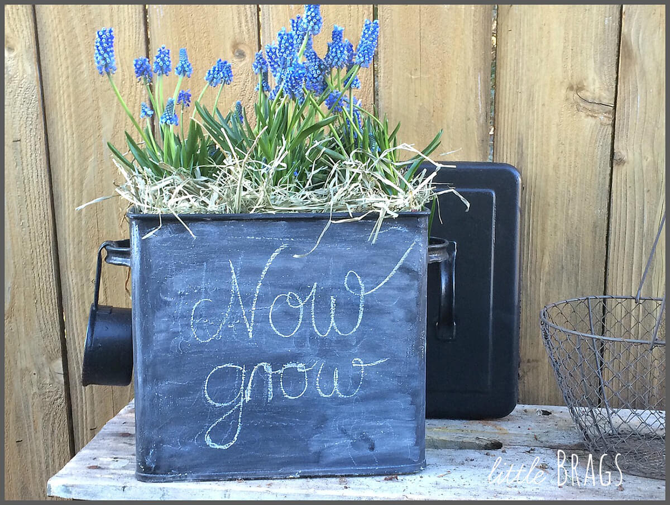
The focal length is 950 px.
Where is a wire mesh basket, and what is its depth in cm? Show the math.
Position in the image: (612, 375)
Edge pixels: (592, 297), (639, 474)
Apparent size = √((639 - 592)² + (474 - 297)²) = 183 px
True size ≈ 18.0 cm
Distance from the camera = focal length · true size / apparent size = 950 · 18.0 / 183 = 93.4 cm
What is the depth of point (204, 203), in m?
0.778
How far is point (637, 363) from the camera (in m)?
0.956
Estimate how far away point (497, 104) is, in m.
0.953
